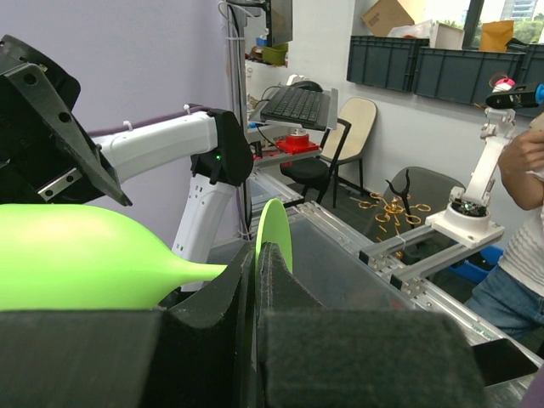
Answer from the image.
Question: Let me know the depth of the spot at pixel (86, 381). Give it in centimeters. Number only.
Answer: 2.9

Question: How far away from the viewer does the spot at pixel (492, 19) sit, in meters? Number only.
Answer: 2.075

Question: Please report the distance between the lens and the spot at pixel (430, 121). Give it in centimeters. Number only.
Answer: 234.5

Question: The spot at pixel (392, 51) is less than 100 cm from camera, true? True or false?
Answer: False.

